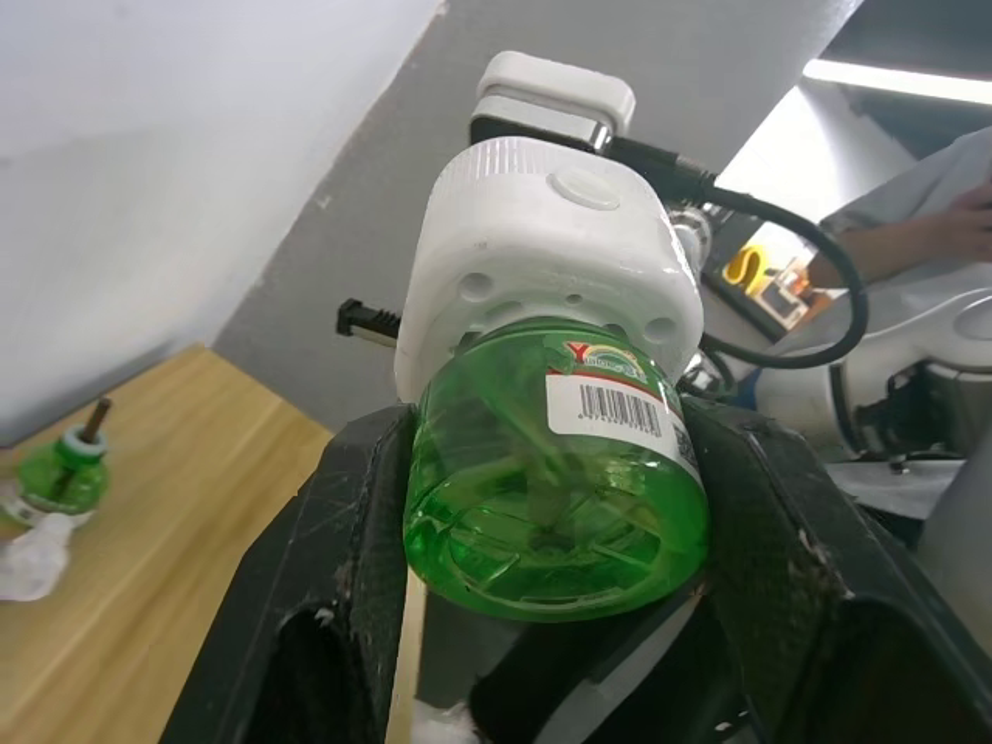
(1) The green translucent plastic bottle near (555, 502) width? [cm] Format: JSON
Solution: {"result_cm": 3.7}
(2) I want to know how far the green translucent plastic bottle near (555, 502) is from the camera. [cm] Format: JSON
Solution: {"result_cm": 7.7}
